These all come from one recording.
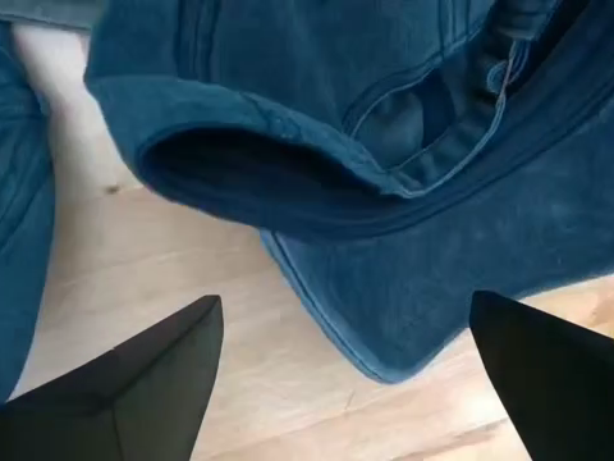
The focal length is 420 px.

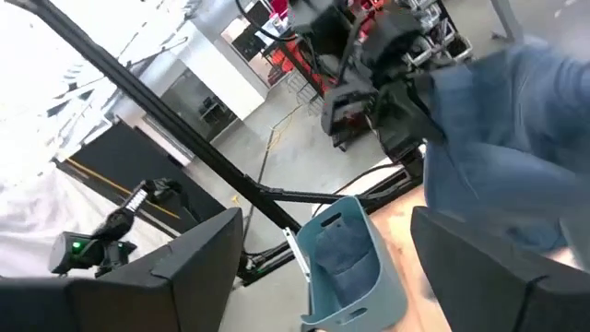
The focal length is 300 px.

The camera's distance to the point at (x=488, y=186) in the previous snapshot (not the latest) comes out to 177mm.
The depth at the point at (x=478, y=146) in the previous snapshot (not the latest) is 162mm.
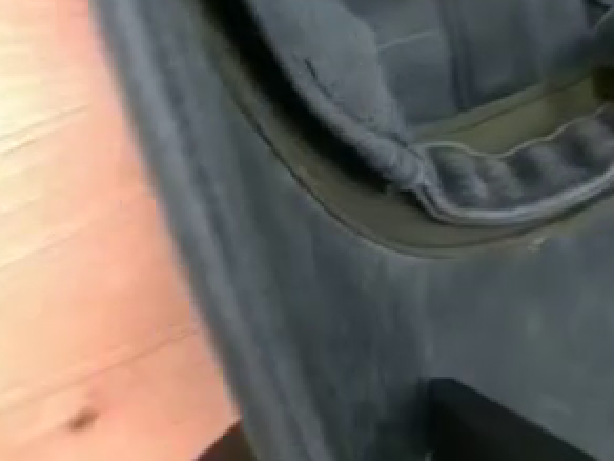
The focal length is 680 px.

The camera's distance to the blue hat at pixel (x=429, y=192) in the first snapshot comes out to 166mm.
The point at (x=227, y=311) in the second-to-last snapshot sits 2598mm from the camera.
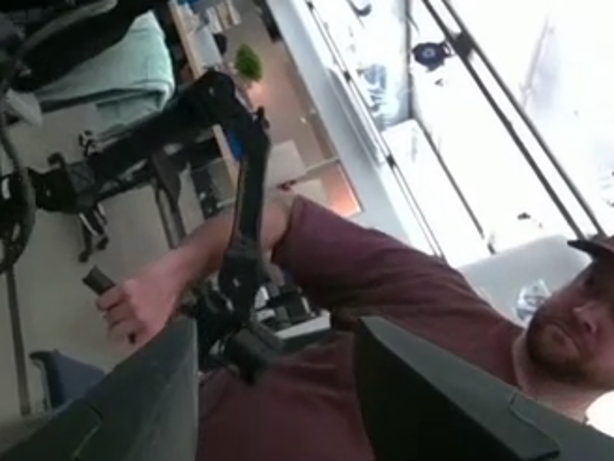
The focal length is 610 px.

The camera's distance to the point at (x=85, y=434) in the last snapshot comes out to 63mm.
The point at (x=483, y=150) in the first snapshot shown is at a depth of 167mm.
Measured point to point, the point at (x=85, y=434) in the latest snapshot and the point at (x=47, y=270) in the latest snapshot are 3059mm apart.
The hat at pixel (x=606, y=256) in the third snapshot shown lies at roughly 127mm from the camera.
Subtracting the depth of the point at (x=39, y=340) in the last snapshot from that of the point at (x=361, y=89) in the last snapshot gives 2720mm.
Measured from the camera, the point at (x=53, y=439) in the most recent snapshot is 61mm away.
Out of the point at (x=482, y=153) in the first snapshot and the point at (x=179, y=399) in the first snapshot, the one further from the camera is the point at (x=482, y=153) in the first snapshot.
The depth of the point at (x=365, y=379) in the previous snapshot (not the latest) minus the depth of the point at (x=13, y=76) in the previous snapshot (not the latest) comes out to -32mm.
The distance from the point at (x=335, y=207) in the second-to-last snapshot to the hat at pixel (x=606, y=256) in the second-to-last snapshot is 57mm.
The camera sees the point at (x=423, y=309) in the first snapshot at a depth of 190mm.
